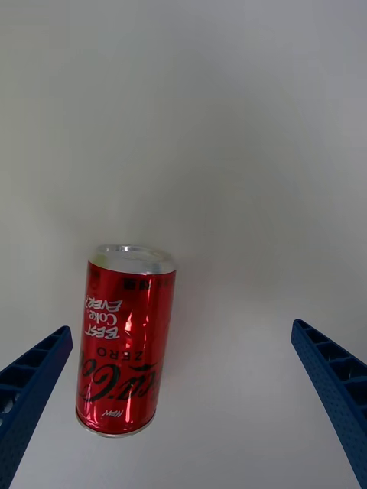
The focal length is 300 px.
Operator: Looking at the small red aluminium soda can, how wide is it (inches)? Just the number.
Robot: 1.9
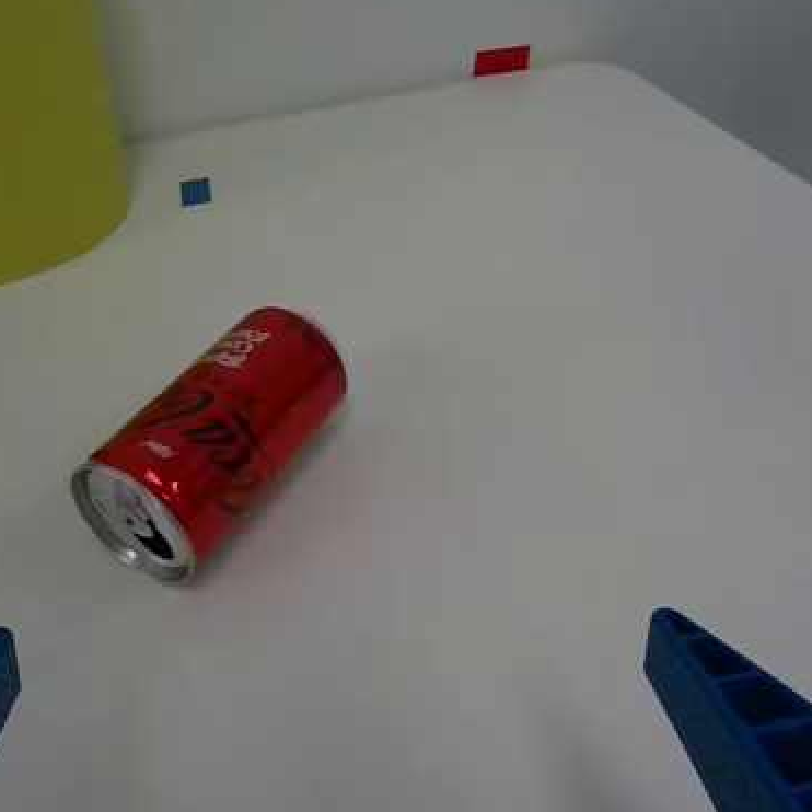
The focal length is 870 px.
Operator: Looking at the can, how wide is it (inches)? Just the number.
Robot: 2.0
